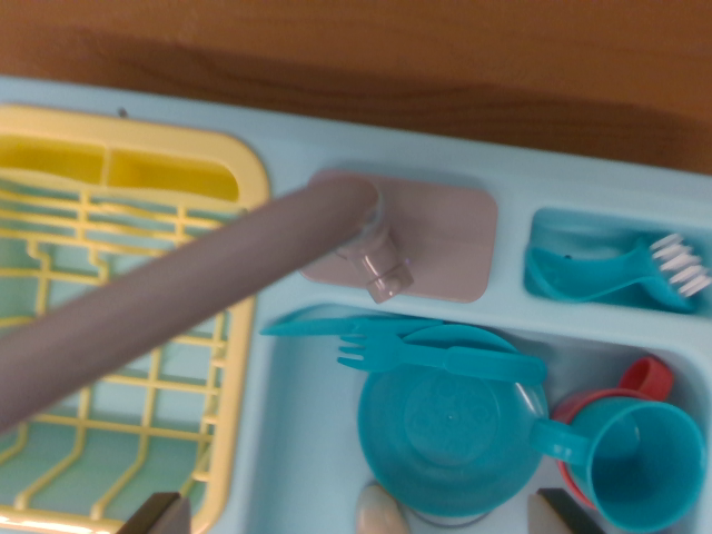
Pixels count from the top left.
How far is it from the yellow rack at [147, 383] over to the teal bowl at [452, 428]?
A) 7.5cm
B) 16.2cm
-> B
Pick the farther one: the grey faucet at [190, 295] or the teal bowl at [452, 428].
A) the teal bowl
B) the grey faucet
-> A
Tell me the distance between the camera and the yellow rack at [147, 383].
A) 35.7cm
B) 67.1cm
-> A
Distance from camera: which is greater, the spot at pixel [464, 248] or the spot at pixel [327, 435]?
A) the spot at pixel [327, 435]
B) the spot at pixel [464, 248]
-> A
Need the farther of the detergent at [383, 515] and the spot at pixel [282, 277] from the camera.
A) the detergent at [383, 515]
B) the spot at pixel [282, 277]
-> A
